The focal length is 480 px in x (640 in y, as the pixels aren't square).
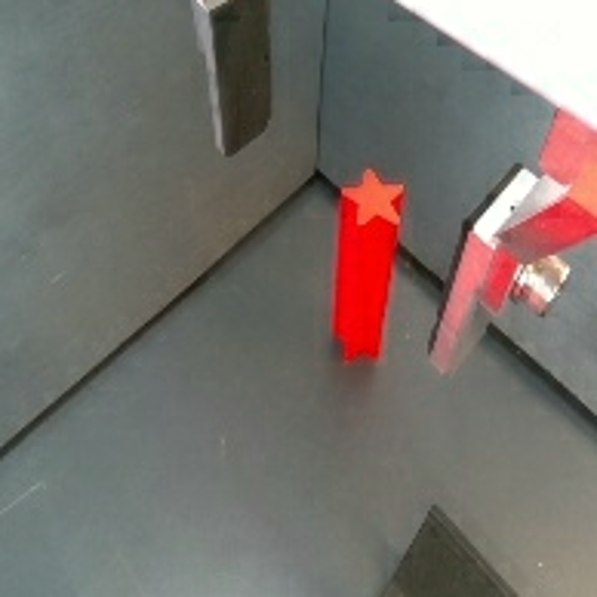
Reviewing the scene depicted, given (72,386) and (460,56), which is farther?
(460,56)

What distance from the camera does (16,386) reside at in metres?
0.302

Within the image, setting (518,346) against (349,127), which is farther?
(349,127)

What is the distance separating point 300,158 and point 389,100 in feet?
0.259

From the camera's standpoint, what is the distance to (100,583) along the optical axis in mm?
265

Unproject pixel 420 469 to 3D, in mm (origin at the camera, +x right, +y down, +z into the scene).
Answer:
(75, 79, 293)

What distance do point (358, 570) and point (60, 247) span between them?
238mm

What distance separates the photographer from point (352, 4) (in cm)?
39.7

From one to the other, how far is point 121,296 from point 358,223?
0.174 m

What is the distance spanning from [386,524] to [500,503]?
7.0cm

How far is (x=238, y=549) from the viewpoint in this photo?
0.273m

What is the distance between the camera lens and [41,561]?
0.271 metres

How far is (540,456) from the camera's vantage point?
0.968 ft

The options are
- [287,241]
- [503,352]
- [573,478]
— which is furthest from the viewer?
[287,241]

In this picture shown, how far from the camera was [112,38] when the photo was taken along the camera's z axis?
0.324 meters

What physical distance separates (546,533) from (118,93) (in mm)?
339

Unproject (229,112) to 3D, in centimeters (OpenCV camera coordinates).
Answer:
(-1.9, -3.8, 13.3)

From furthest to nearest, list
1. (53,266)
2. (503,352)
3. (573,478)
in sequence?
1. (503,352)
2. (53,266)
3. (573,478)

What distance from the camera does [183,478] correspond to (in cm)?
29.3

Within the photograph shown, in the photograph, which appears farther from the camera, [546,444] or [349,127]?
[349,127]

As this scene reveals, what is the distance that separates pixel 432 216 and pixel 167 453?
22.2 cm

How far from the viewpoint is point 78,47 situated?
0.314 meters

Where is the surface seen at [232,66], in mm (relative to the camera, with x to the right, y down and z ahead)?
(-17, -45, 126)
